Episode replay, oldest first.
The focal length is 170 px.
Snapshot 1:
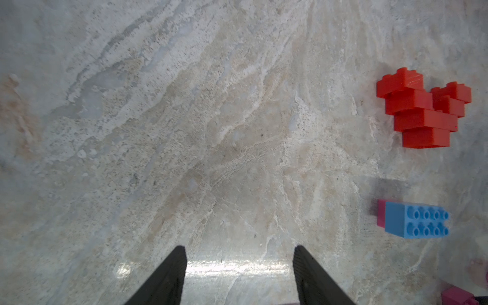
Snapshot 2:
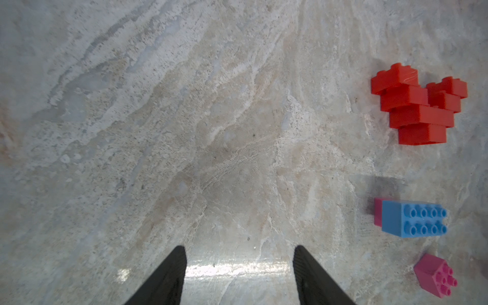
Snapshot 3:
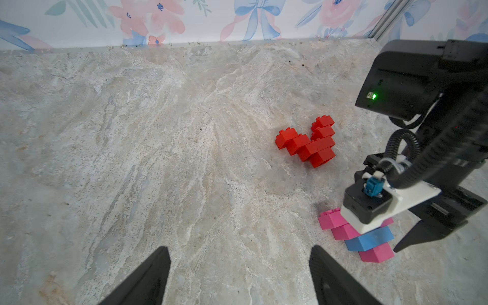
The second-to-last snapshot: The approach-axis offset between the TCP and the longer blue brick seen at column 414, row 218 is 6.7 centimeters.
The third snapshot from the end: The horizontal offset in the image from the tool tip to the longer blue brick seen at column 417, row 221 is 18.4 centimeters to the right.
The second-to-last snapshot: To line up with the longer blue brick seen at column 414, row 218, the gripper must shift right.
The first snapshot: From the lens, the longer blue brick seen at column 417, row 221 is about 17.7 centimeters away.
